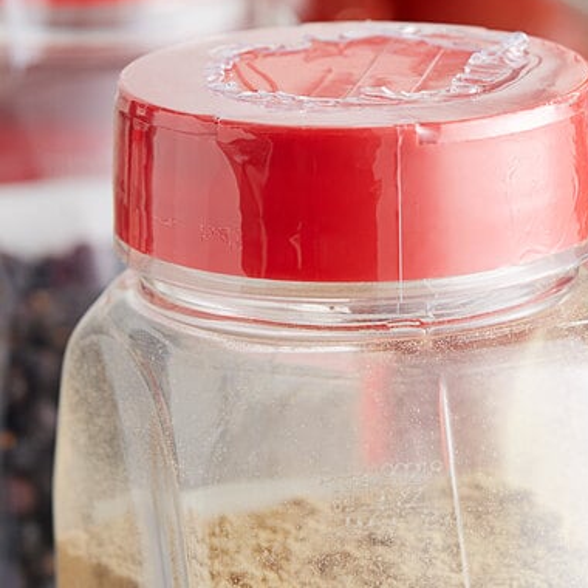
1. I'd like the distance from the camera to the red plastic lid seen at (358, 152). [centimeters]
Depth: 35.0cm.
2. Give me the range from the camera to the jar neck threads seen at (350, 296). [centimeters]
It's roughly 35.6cm from the lens.
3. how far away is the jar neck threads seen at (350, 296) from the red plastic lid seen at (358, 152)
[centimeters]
Somewhere around 2.0cm.
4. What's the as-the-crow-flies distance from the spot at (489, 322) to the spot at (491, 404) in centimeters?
Roughly 1.2cm in a straight line.
